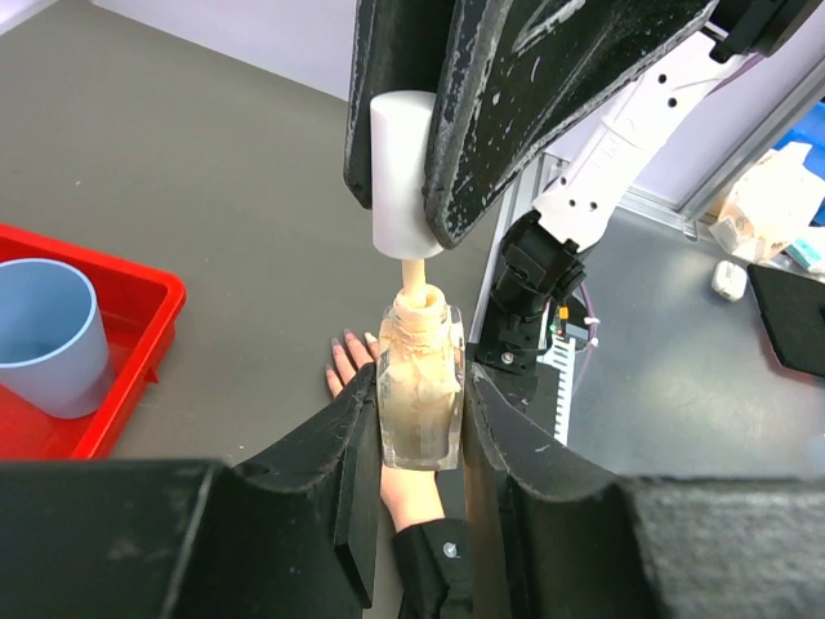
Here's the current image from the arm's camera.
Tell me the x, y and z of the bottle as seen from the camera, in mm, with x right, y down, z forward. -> 1, 6, 112
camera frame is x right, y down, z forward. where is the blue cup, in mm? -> -247, 37, 339
